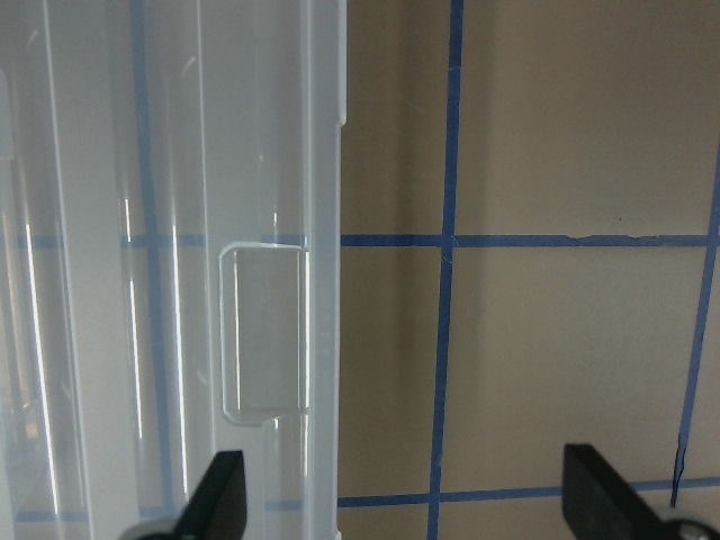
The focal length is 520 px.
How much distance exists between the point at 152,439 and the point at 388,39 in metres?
0.377

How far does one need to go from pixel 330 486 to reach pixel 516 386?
9.37 inches

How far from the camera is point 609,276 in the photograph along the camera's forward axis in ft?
1.491

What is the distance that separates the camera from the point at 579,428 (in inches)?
18.98

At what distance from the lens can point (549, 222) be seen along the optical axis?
439 mm

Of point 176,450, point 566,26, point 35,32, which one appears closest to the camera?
point 35,32

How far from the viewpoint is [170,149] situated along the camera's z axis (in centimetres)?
39.7

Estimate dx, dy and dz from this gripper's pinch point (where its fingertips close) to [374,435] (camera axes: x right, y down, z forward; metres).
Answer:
(-0.001, 0.089, 0.303)

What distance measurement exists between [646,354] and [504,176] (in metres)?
0.214

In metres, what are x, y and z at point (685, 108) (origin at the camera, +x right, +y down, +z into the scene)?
(0.268, -0.134, 0.431)

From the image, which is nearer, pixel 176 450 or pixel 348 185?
pixel 348 185

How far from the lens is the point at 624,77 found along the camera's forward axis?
421 mm

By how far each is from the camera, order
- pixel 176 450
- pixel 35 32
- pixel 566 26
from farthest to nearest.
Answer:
pixel 176 450, pixel 566 26, pixel 35 32

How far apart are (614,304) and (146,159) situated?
40.7 centimetres

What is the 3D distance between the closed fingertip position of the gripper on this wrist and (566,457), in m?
0.048

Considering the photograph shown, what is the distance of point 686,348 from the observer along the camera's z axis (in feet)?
1.565

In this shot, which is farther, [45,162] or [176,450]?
[176,450]

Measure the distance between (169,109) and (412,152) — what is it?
0.188 m

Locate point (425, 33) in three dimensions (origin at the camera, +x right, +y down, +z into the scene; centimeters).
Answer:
(4.8, -18.1, 39.9)

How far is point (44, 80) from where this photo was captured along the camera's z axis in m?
0.377

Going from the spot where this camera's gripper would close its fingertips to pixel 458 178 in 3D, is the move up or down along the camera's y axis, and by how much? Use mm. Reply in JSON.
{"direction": "up", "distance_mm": 132}

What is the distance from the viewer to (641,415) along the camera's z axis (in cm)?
48.6

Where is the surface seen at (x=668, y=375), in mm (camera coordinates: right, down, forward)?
(282, 97, 481)

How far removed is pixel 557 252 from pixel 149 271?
33.6 centimetres

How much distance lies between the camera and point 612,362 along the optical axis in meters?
0.472

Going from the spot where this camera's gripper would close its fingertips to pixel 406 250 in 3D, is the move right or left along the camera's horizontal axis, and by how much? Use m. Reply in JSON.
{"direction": "right", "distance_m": 0.025}
